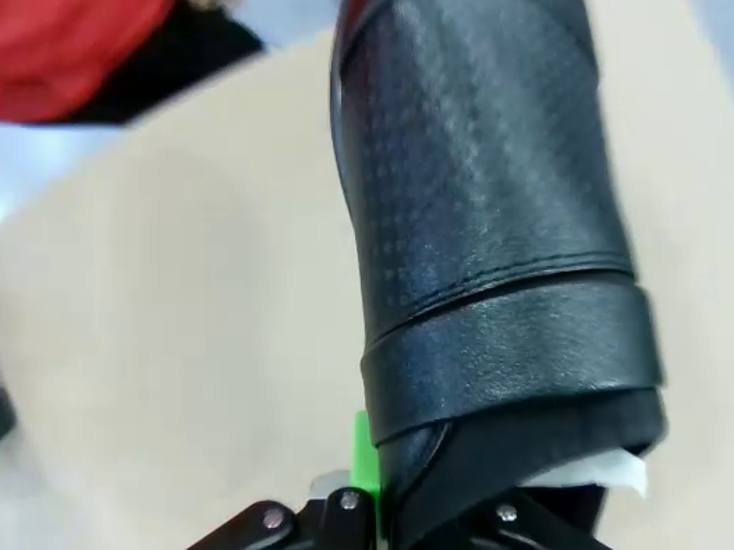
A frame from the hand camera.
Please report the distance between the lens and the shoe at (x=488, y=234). Approx. 10 centimetres.
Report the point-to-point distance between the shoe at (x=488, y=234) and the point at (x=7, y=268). Approx. 50 centimetres.
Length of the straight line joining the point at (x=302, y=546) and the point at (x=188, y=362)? Approx. 32 centimetres.
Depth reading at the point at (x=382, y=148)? Approx. 12 centimetres.
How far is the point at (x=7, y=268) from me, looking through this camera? Approx. 42 centimetres.
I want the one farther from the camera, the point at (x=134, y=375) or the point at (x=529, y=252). The point at (x=134, y=375).
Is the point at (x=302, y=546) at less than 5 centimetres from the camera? Nope.
